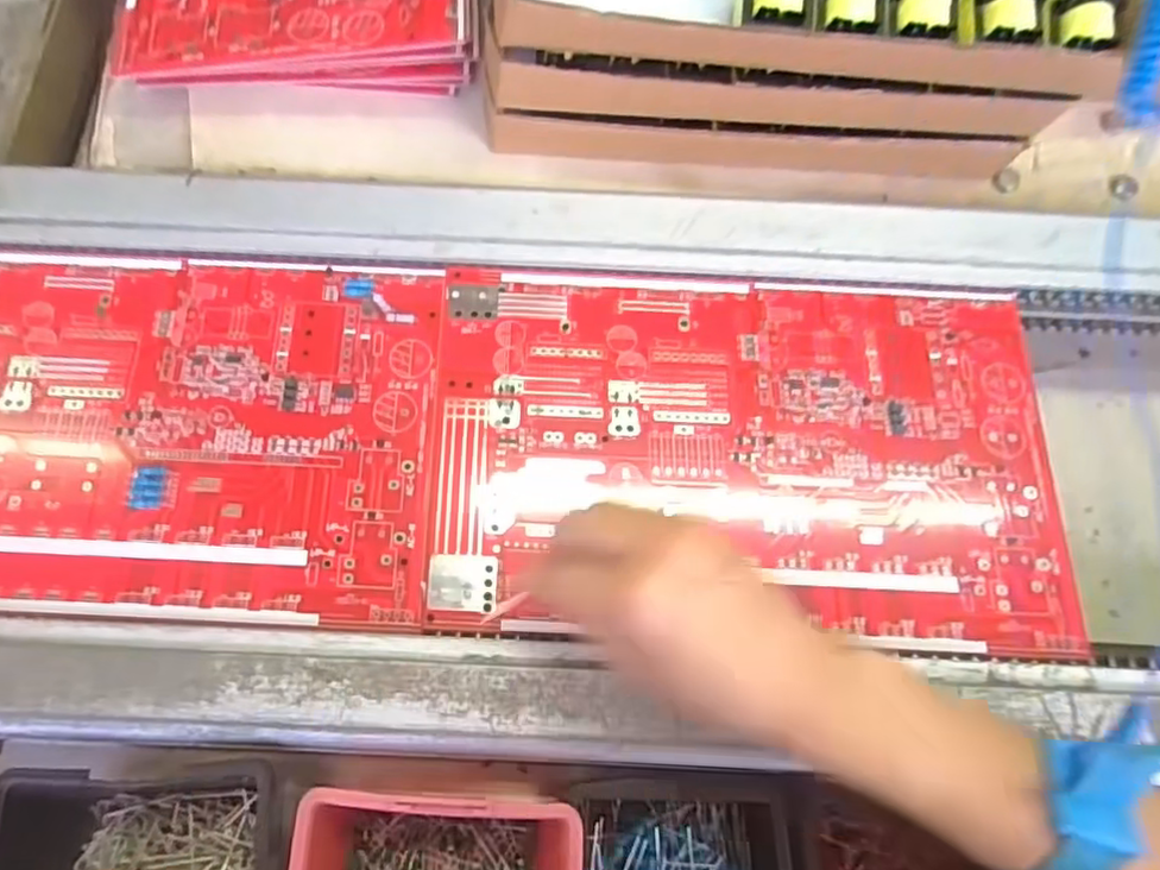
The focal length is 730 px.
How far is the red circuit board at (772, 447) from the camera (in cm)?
37.8
